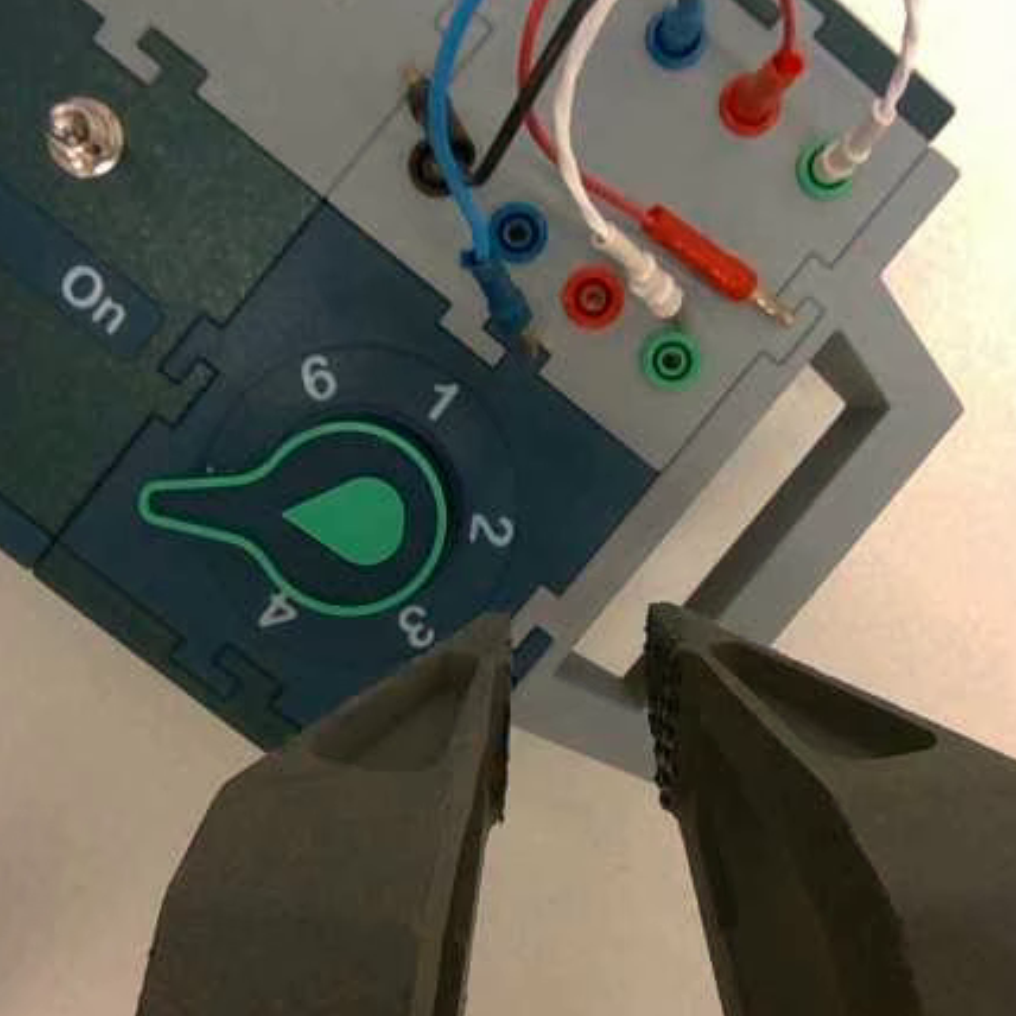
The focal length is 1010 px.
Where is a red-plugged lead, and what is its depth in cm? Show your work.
Pixel: (708, 259)
Opposite edges: (643, 216), (792, 318)
Size in pixels = sqrt((792 - 643)^2 + (318 - 216)^2) = 181 px
Physical size: about 4.2 cm
Depth = focal length * physical size / size in pixels = 1010 * 4.2 / 181 = 23.4 cm
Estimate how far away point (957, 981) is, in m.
0.069
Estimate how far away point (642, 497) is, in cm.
23.7
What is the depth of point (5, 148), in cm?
22.5
